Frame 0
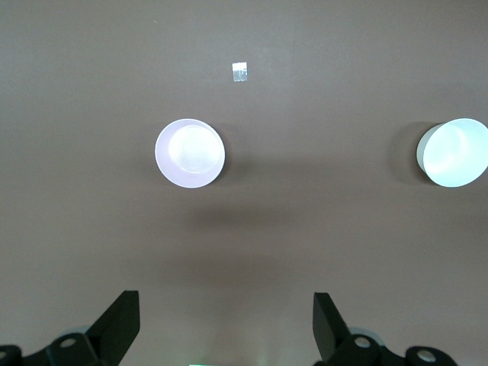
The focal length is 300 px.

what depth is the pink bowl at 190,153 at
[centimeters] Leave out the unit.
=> 55.2
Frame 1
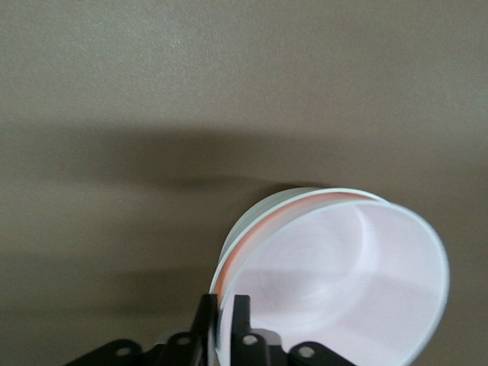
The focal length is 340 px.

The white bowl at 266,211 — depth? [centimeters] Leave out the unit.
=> 17.2
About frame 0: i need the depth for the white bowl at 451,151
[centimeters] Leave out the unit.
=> 53.4
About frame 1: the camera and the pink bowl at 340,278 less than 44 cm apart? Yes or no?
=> yes
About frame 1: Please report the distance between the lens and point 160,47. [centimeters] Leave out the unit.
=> 17.1
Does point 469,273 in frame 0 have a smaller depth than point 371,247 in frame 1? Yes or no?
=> no
